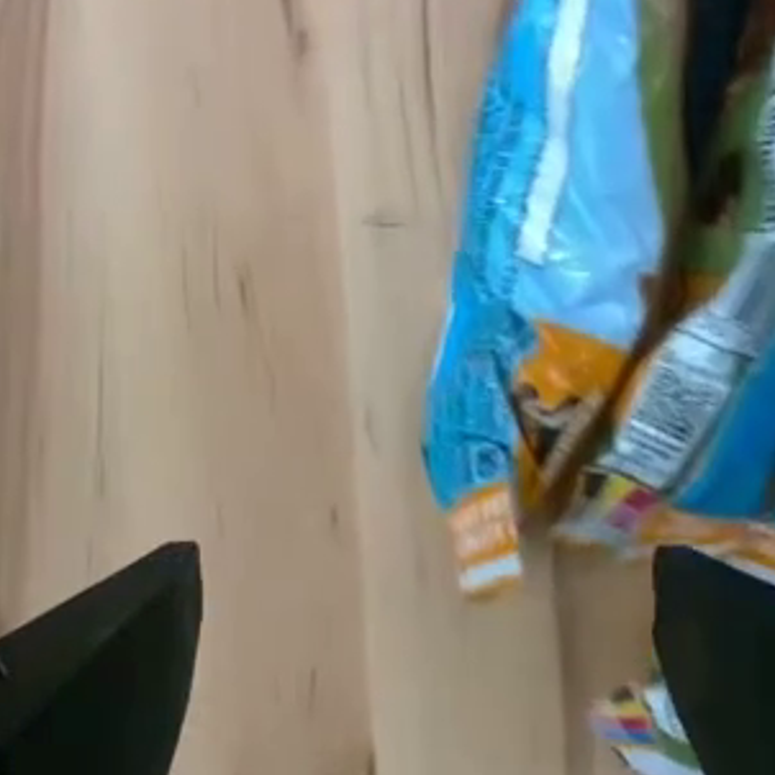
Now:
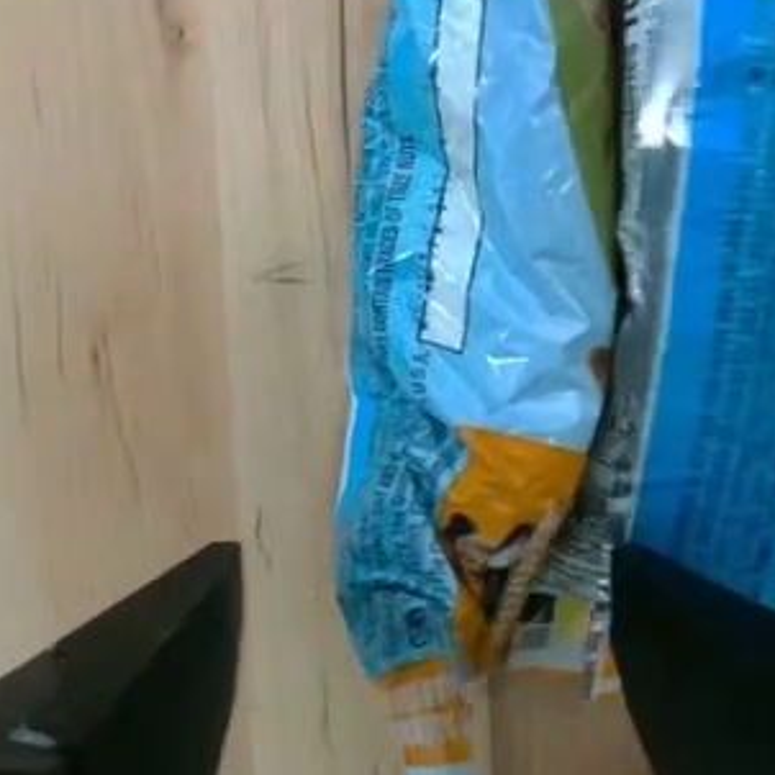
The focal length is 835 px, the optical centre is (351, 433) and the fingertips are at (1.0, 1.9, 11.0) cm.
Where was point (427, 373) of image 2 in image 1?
[514, 280]
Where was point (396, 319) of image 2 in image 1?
[495, 240]
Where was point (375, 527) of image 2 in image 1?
[460, 392]
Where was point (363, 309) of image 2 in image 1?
[469, 232]
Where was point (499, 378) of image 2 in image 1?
[568, 288]
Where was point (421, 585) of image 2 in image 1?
[491, 434]
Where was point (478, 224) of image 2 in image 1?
[565, 172]
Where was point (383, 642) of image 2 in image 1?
[456, 476]
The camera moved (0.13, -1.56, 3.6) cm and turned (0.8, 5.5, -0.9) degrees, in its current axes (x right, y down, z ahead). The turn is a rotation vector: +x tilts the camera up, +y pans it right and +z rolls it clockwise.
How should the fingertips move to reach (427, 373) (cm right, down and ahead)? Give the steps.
In image 1: (514, 280)
Lens distortion: small
With the camera's turn undone = (514, 280) rotated by (-0.8, -5.5, 0.9) degrees = (434, 296)
Shift in y = 296 - 373 = -77 px
Pixels from centre = 296 - 433 = -137 px
Depth = (focal length × move down - pixels from centre × move ahead) / shift = (835 × (-1.56) - (-137) × 3.6) / (-77) = (-1302.6 - (-493.2)) / (-77) = -809.4 / (-77) = 10.5 cm
Right of the camera = (x - centre x) × depth / focal length = (427 - 351) × 10.5 / 835 = 1.0 cm
Down from the camera = (y - centre y) × depth / focal length = (373 - 433) × 10.5 / 835 = -0.8 cm
From the fingertips = (right, down, depth) - fingertips = (1.0, -0.8, 10.5) - (1.0, 1.9, 11.0) = (0.0, -2.7, -0.5) cm
Between the fingers? no
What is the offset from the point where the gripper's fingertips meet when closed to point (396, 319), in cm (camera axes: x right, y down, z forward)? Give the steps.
In image 1: (495, 240)
Lens distortion: small
With the camera's turn undone = (495, 240) rotated by (-0.8, -5.5, 0.9) degrees = (416, 256)
Shift in y = 256 - 319 = -63 px
Pixels from centre = 256 - 433 = -177 px
Depth = (focal length × move down - pixels from centre × move ahead) / shift = (835 × (-1.56) - (-177) × 3.6) / (-63) = (-1302.6 - (-637.2)) / (-63) = -665.4 / (-63) = 10.6 cm
Right of the camera = (x - centre x) × depth / focal length = (396 - 351) × 10.6 / 835 = 0.6 cm
Down from the camera = (y - centre y) × depth / focal length = (319 - 433) × 10.6 / 835 = -1.4 cm
From the fingertips = (right, down, depth) - fingertips = (0.6, -1.4, 10.6) - (1.0, 1.9, 11.0) = (-0.4, -3.3, -0.4) cm
Between the fingers? no
